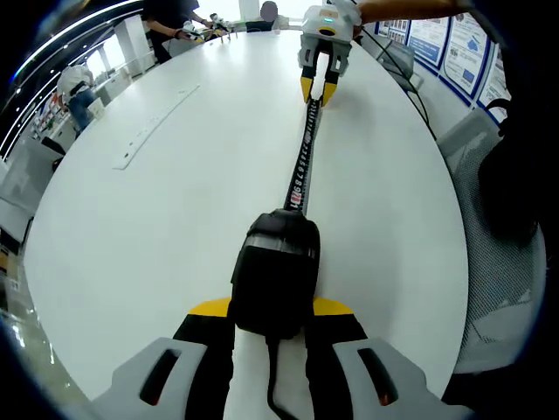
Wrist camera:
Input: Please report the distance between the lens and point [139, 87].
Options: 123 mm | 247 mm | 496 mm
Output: 496 mm
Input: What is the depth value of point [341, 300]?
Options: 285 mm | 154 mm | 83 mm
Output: 154 mm
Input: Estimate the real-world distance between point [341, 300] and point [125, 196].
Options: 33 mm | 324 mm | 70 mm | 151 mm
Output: 324 mm
